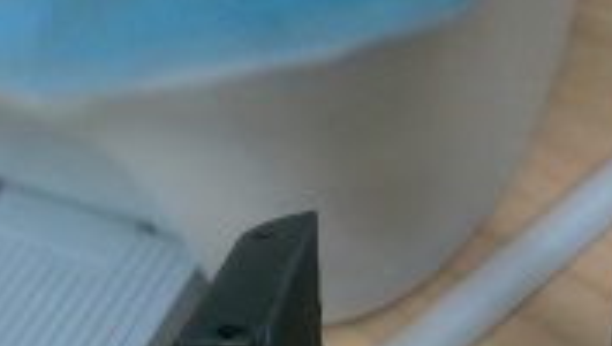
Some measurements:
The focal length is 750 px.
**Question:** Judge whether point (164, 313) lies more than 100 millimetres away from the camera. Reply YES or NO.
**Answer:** YES

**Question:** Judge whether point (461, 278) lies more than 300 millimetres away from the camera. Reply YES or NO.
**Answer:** NO

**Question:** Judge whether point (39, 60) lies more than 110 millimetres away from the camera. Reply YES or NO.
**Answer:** NO

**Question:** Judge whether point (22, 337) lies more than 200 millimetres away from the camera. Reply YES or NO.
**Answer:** NO

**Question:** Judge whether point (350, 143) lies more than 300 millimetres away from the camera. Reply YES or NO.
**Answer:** NO

